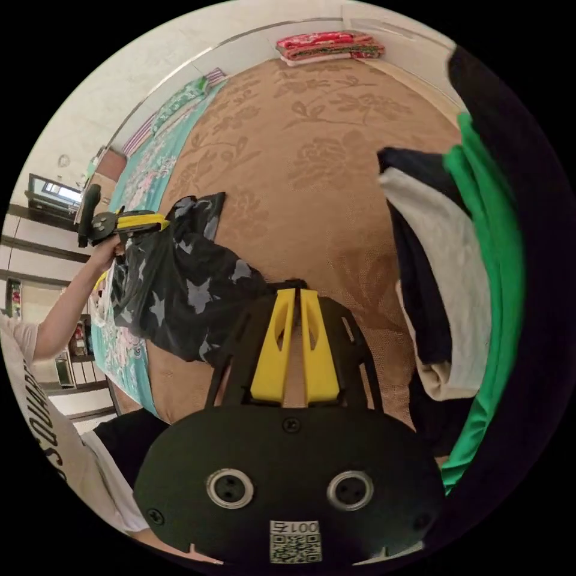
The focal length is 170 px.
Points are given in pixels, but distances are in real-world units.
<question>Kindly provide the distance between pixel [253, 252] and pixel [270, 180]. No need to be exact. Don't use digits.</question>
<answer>One hundred forty-six millimetres</answer>
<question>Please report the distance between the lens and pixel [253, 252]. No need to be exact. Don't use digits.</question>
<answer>Two hundred sixty-seven millimetres</answer>
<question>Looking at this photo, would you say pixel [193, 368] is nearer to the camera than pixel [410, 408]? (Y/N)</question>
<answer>N</answer>
